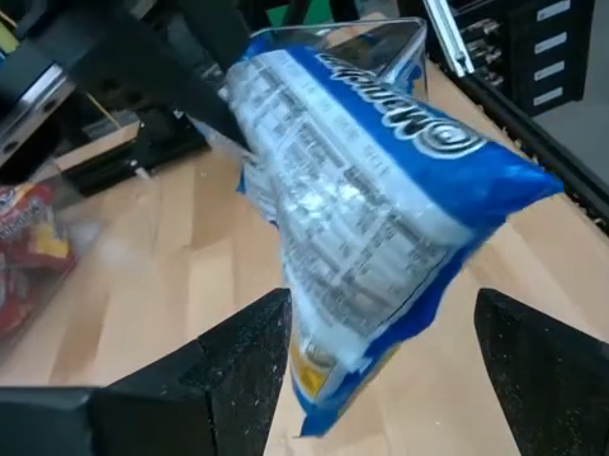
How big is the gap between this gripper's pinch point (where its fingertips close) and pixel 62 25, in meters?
0.133

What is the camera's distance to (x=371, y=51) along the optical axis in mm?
423

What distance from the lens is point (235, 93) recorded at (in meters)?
0.150

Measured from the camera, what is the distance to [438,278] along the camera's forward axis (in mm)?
91

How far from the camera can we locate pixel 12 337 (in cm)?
45.2

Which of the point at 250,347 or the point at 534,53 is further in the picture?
the point at 534,53

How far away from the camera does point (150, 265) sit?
458mm

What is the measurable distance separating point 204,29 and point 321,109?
0.207 feet

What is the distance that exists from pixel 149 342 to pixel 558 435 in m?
0.372

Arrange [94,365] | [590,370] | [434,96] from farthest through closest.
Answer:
1. [434,96]
2. [94,365]
3. [590,370]

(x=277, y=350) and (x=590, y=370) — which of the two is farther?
(x=277, y=350)

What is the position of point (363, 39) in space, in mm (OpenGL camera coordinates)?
(63, 199, -430)

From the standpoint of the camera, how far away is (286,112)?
0.125 m

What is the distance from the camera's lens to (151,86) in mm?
147

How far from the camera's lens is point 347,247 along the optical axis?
0.101 meters

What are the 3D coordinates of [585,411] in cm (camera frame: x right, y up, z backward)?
(4.4, -2.9, -6.0)

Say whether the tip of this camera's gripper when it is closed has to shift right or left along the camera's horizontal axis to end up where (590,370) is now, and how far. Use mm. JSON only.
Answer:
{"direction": "right", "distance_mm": 24}

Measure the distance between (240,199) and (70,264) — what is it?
0.713 ft

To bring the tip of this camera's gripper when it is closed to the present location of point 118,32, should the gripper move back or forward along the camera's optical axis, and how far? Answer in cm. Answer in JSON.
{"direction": "forward", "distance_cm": 3.3}

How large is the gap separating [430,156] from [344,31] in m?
0.408

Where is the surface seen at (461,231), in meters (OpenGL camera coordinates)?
(0.032, -0.001, -0.082)

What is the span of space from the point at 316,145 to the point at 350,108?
0.013 m

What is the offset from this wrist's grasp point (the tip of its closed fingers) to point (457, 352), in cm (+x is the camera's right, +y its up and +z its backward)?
(8.2, -6.4, -15.9)

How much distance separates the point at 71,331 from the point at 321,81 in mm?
423

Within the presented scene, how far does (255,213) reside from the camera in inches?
17.62

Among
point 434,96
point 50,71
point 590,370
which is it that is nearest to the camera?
point 590,370
